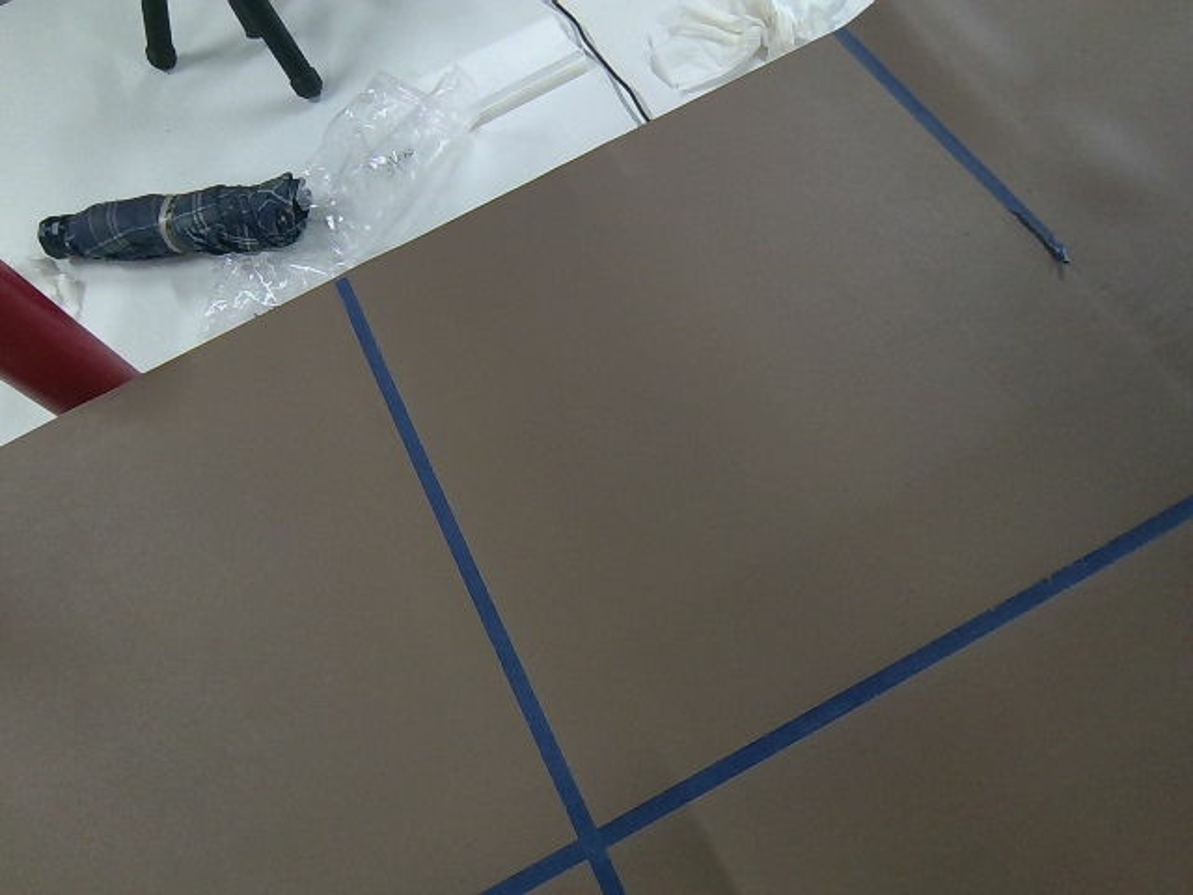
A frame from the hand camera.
object width the folded umbrella (centimeters) = 5.1
the folded umbrella camera depth (centimeters) = 71.9
